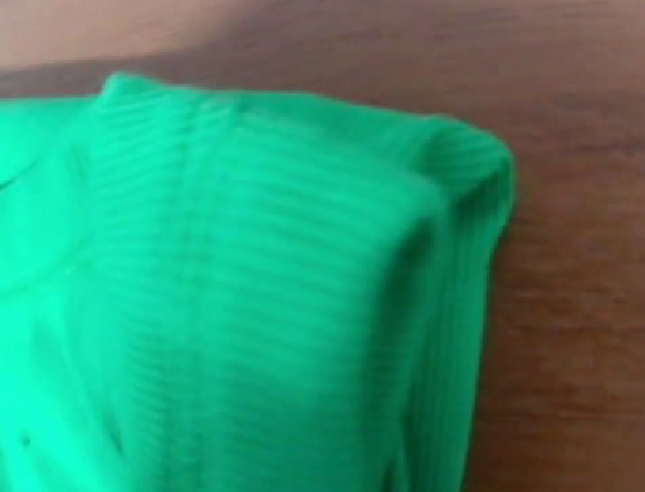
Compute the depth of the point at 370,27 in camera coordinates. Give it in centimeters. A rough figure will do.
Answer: ~9 centimeters
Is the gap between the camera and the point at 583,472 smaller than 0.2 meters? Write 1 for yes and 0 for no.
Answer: 1
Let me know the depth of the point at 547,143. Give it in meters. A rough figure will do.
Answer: ~0.08 meters
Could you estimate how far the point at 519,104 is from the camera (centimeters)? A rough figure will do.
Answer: ~8 centimeters
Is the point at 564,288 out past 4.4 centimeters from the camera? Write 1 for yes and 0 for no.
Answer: 1
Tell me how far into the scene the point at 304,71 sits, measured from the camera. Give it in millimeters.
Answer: ~97 millimeters
